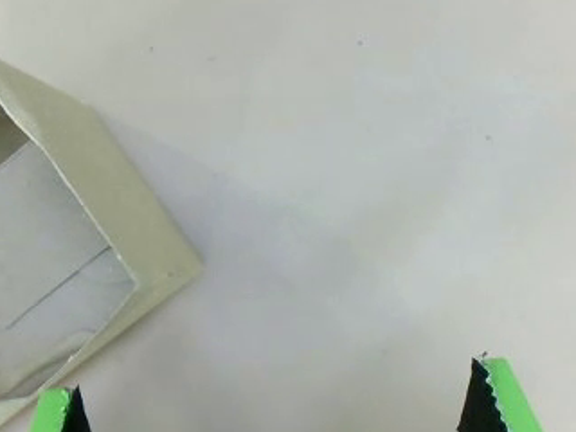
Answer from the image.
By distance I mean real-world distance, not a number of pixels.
How far does point [202, 420] sit from point [357, 400]? Roughly is fine.

Approx. 6 centimeters.

Depth of point [299, 431] from the viewer? Roughly is fine.

Approx. 24 centimeters.

Point [357, 400] — depth? Roughly is fine.

Approx. 24 centimeters.

Point [209, 49] is less than 20 centimeters from camera, true? Yes or no?

No.

